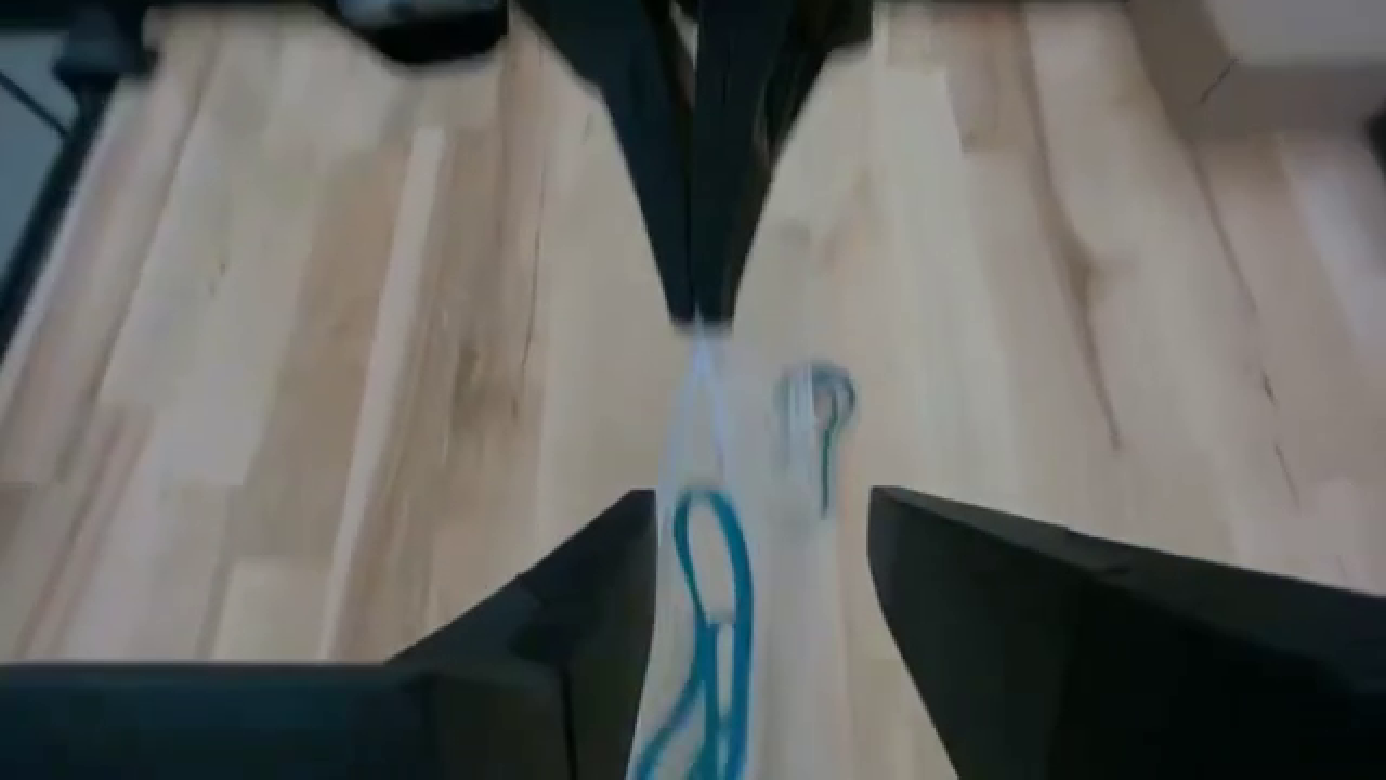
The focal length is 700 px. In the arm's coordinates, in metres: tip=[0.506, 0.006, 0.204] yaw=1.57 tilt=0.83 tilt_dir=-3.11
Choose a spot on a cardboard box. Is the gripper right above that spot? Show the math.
Cardboard box: pixel (1259, 63)
Where the gripper would land: (739, 657)
Gap right in the picture ~ 0.268 m
Gap up in the picture ~ 0.273 m
Picture right, in the arm's axes = (cos(yaw), sin(yaw)) = (cos(1.57), sin(1.57)) = (0.001, 1.000)
Picture up, in the arm's axes = (-sin(yaw), cos(yaw)) = (-1.000, 0.001)
Move = gap right * picture right + gap up * picture up = 0.268 * (0.001, 1.000) + 0.273 * (-1.000, 0.001) = (-0.273, 0.268) m
Target = tip + move = (0.506, 0.006) + (-0.273, 0.268) = (0.233, 0.274) m
Length of the move = sqrt((-0.273)**2 + 0.268**2) = 0.383 m
Lined up (within 0.02 m)? 0.383 >= 0.02, so no
